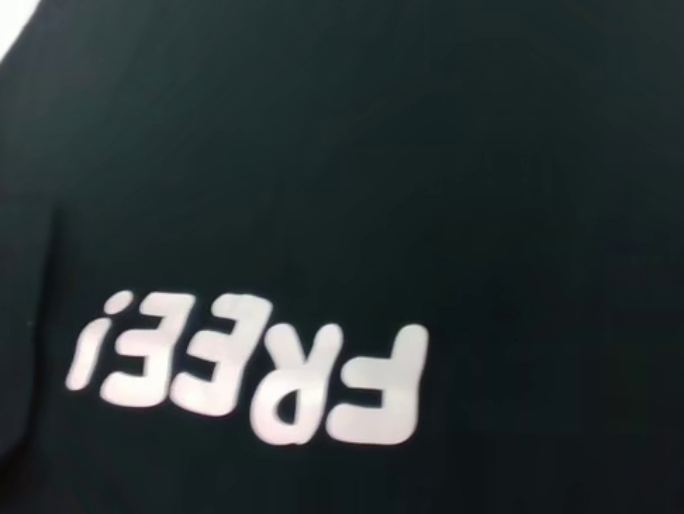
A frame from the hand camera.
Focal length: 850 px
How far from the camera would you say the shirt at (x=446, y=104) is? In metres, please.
0.359
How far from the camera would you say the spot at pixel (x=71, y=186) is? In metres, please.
0.452
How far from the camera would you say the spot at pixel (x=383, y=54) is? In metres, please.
0.392
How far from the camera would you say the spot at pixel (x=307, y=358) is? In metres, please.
0.330
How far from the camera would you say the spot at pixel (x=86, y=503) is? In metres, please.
0.347
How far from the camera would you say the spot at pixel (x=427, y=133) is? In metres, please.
0.357
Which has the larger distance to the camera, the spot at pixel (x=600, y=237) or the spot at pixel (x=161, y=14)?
spot at pixel (x=161, y=14)
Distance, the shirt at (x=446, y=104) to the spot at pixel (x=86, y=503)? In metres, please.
0.219
